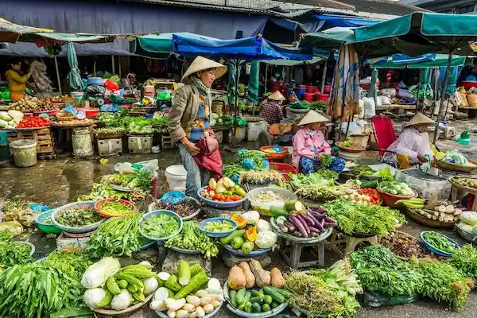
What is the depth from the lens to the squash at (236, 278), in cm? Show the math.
Edges: (235, 265), (235, 289)
Physical span across the view ≈ 24.2 cm
Span in pixels = 289 - 265 = 24 px
Focal length ≈ 320 px
Distance from the camera = focal length × physical span / span in pixels = 320 × 24.2 / 24 = 322.7 cm
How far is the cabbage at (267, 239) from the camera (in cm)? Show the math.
Edges: (255, 240), (277, 240)
Physical span across the view ≈ 24.2 cm
Span in pixels = 277 - 255 = 22 px
Distance from the camera = focal length × physical span / span in pixels = 320 × 24.2 / 22 = 352.0 cm
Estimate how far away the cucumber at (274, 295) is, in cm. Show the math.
Edges: (263, 287), (284, 301)
Physical span across the view ≈ 24.9 cm
Span in pixels = √((284 - 263)² + (301 - 287)²) = 25 px
Distance from the camera = focal length × physical span / span in pixels = 320 × 24.9 / 25 = 318.7 cm
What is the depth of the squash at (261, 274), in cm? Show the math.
Edges: (252, 259), (262, 286)
Physical span across the view ≈ 30.1 cm
Span in pixels = √((262 - 252)² + (286 - 259)²) = 29 px
Distance from the camera = focal length × physical span / span in pixels = 320 × 30.1 / 29 = 332.1 cm
